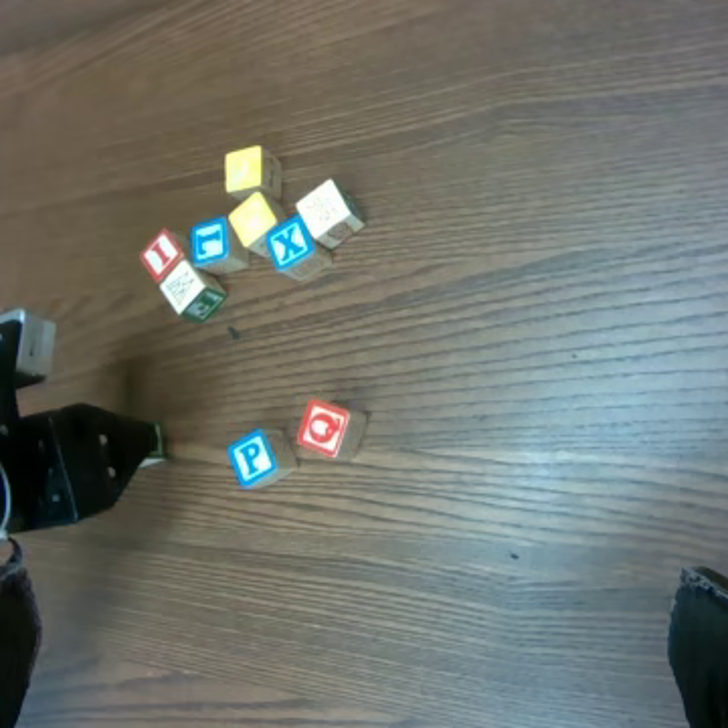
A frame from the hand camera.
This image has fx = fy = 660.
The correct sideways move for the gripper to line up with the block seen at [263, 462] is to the left.
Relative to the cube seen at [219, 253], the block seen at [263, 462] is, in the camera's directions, 1.4 in to the right, 5.5 in down and 1.5 in back.
